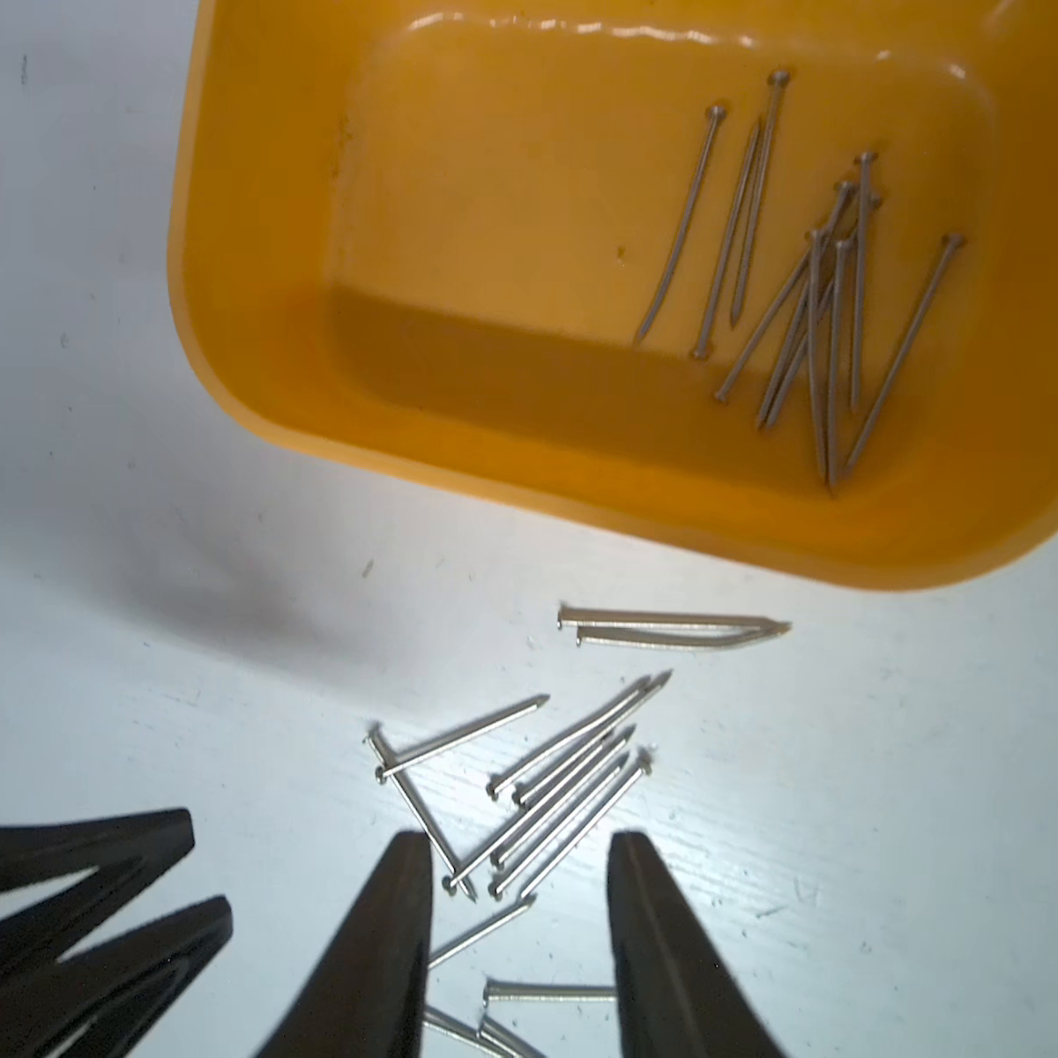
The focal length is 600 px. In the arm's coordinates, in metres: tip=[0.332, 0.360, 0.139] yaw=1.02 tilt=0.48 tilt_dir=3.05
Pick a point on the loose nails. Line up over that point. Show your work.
Loose nails: at (569, 788)
Going straight down, the gripper lands at: (593, 657)
Error right in the picture ≈ -0.008 m
Error up in the picture ≈ -0.047 m
Picture right, in the arm's axes = (cos(yaw), sin(yaw)) = (cos(1.02), sin(1.02)) = (0.523, 0.852)
Picture up, in the arm's axes = (-sin(yaw), cos(yaw)) = (-0.852, 0.523)
Move = error right × picture right + error up × picture up = -0.008 × (0.523, 0.852) + (-0.047) × (-0.852, 0.523) = (0.036, -0.031) m
Target = tip + move = (0.332, 0.360) + (0.036, -0.031) = (0.368, 0.329) m
Length of the move = √(0.036² + (-0.031)²) = 0.048 m
Lined up to begin with (within 0.02 m)? 0.048 ≥ 0.02, so no
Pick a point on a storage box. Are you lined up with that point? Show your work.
Storage box: at (253, 347)
Going straight down, the gripper lands at: (593, 657)
Error right in the picture ≈ -0.104 m
Error up in the picture ≈ 0.098 m
Picture right, in the arm's axes = (cos(yaw), sin(yaw)) = (cos(1.02), sin(1.02)) = (0.523, 0.852)
Picture up, in the arm's axes = (-sin(yaw), cos(yaw)) = (-0.852, 0.523)
Move = error right × picture right + error up × picture up = -0.104 × (0.523, 0.852) + 0.098 × (-0.852, 0.523) = (-0.138, -0.037) m
Target = tip + move = (0.332, 0.360) + (-0.138, -0.037) = (0.194, 0.323) m
Length of the move = √((-0.138)² + (-0.037)²) = 0.143 m
Lined up (within 0.02 m)? 0.143 ≥ 0.02, so no
